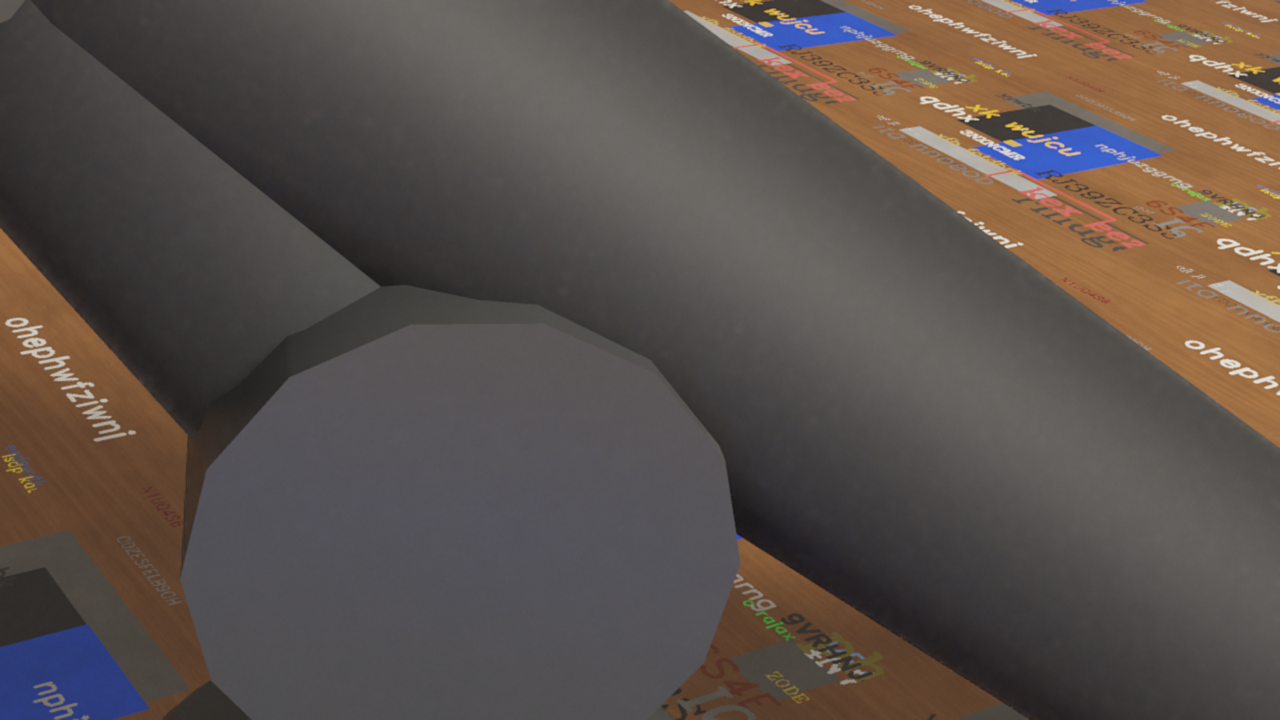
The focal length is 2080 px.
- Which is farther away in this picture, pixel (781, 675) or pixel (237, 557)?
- Pixel (781, 675)
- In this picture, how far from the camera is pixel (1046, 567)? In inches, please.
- About 16.7 inches
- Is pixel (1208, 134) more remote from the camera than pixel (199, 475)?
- Yes
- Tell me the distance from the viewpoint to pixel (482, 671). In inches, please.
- About 16.4 inches
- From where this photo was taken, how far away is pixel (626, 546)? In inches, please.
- About 16.1 inches
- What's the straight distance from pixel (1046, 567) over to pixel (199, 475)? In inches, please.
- About 6.7 inches
